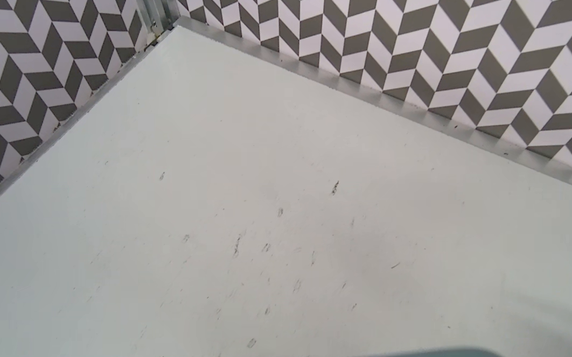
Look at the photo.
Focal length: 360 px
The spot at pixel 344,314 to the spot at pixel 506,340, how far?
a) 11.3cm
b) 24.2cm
a)
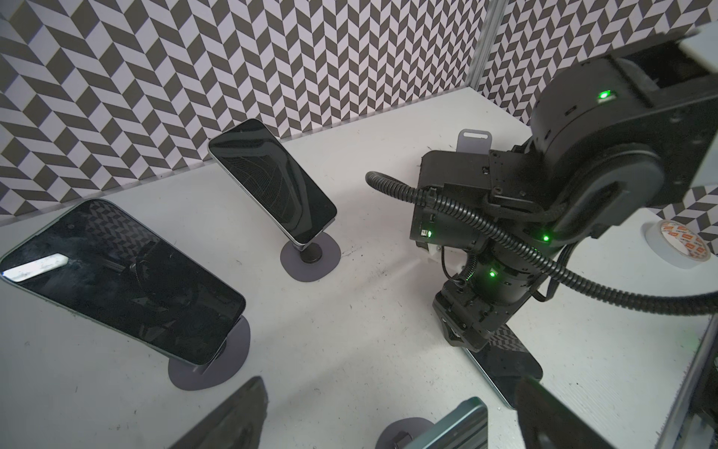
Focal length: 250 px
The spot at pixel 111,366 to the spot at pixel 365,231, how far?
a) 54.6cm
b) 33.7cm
b)
